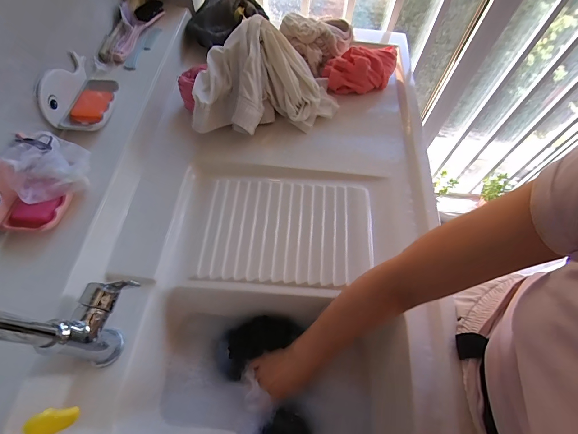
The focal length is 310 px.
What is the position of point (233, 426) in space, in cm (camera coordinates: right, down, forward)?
(-9.2, 34.5, 50.8)

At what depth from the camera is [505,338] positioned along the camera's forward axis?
0.349 metres

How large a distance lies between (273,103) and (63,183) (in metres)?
0.392

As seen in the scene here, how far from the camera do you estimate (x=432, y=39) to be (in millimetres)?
932

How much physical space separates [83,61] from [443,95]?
1.063 meters

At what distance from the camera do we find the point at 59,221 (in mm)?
457

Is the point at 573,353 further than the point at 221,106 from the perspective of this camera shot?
No

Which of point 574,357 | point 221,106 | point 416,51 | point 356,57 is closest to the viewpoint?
point 574,357

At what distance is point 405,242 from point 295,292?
0.219 m

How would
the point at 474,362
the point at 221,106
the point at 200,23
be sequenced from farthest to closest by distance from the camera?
the point at 200,23 > the point at 221,106 > the point at 474,362

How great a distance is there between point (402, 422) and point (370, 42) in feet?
2.674

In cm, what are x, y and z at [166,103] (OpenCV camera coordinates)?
(-25.5, -23.7, 64.2)

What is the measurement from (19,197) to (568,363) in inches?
25.61

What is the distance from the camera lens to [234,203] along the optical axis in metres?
0.582

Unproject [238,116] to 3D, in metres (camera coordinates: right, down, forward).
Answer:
(-0.094, -0.186, 0.569)

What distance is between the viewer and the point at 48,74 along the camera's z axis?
51.0 cm

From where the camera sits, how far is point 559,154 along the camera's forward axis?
127.5cm

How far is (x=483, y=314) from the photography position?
42.4 centimetres

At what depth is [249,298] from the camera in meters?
0.519

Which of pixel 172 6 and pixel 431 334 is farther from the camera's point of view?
pixel 172 6

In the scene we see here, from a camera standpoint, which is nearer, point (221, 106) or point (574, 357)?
point (574, 357)

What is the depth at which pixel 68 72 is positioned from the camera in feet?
1.828

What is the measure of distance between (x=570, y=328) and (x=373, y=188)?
0.396 m
